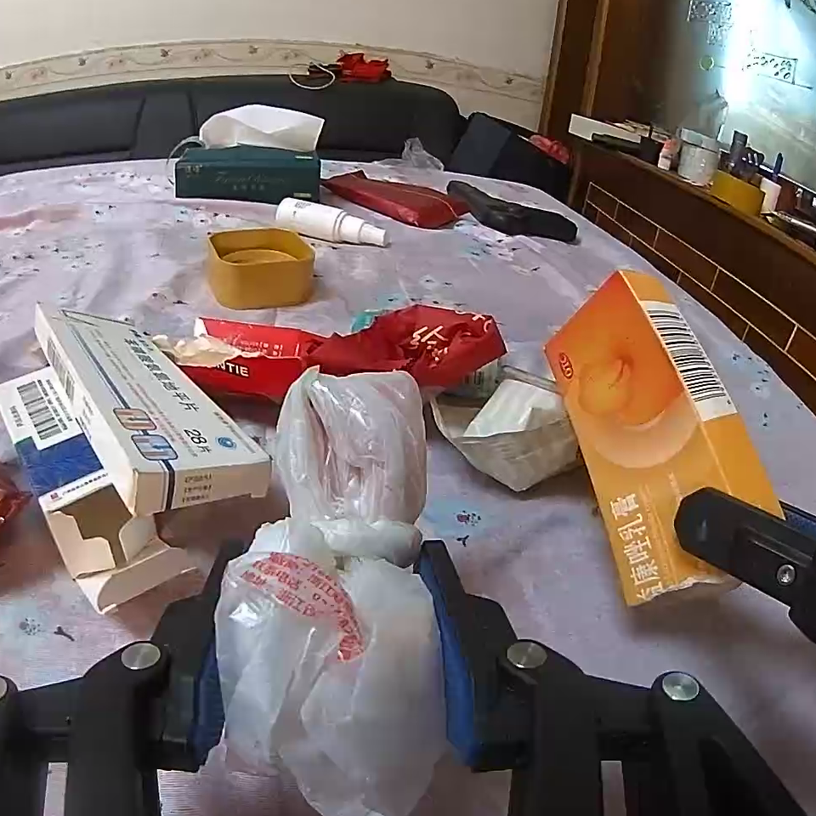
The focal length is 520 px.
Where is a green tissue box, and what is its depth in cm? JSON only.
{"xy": [249, 174], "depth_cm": 46.2}
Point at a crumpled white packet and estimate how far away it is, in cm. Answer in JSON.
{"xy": [517, 425], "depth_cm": 18.8}
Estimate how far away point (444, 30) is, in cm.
139.2
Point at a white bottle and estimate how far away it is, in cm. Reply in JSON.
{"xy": [330, 223], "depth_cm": 41.2}
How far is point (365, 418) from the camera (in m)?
0.109
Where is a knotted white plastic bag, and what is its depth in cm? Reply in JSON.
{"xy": [338, 620], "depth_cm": 7.6}
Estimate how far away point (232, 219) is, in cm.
43.7
